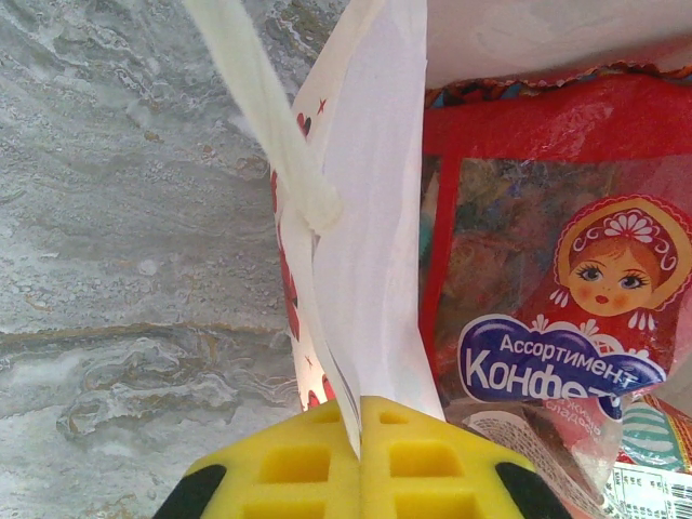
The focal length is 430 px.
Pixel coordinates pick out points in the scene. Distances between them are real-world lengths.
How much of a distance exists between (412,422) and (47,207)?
26.3 centimetres

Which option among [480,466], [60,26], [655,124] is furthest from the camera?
[60,26]

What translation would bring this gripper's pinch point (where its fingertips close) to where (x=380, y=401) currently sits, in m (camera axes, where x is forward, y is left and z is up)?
(-0.008, -0.004, 0.007)

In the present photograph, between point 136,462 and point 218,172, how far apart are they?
7.61 inches

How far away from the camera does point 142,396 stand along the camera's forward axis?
10.53 inches

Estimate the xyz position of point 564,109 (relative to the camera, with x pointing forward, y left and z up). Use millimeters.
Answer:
(186, -94, 66)

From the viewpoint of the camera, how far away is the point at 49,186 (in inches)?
9.75

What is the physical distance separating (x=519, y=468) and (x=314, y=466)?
0.107 ft

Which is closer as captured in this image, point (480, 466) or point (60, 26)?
point (480, 466)

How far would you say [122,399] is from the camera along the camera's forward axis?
0.26 metres

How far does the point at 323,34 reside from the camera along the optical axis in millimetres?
302

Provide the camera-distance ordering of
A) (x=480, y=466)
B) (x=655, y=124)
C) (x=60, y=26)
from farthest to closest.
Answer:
1. (x=60, y=26)
2. (x=655, y=124)
3. (x=480, y=466)

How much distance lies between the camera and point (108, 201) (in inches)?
10.18

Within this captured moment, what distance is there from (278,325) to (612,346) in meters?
0.20

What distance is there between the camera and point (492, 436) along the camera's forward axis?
186 millimetres

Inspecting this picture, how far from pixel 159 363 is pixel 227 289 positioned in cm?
6.3

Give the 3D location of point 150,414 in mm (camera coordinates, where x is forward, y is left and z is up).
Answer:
(269, 128, -99)

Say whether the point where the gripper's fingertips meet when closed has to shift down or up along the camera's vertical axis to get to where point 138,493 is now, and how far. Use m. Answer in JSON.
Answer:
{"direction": "down", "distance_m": 0.114}

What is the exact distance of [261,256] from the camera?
0.956 feet

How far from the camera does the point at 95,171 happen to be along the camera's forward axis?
256 millimetres

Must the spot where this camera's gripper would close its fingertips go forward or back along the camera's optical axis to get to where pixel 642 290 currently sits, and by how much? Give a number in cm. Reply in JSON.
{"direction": "forward", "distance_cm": 7.2}

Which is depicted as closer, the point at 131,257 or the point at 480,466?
the point at 480,466

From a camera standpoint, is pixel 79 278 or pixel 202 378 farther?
pixel 202 378

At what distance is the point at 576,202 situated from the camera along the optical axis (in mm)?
181

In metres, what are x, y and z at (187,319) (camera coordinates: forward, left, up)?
(0.276, 0.107, -0.039)

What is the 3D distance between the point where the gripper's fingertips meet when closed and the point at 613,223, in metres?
0.14

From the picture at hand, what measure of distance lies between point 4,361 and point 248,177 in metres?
0.18
